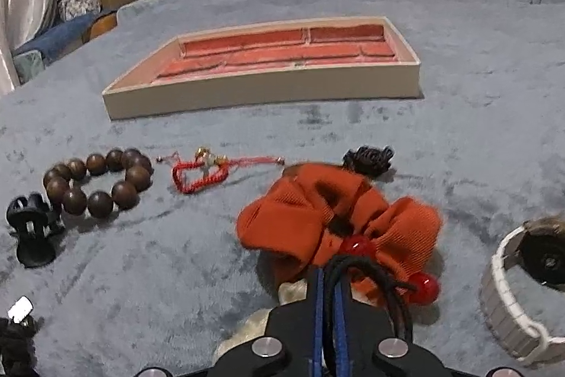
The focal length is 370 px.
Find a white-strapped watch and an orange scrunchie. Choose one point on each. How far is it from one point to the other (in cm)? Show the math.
White-strapped watch: at (551, 248), depth ≈ 16.3 cm
Orange scrunchie: at (288, 219), depth ≈ 16.2 cm
Gap across the image ≈ 13.6 cm
Depth gap = 16.3 - 16.2 = 0.1 cm
Distance = sqrt(gap across the image^2 + depth gap^2) = sqrt(13.6^2 + 0.1^2) = 13.6 cm
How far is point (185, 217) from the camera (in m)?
0.219
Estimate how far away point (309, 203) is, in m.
0.179
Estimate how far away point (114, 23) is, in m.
1.693
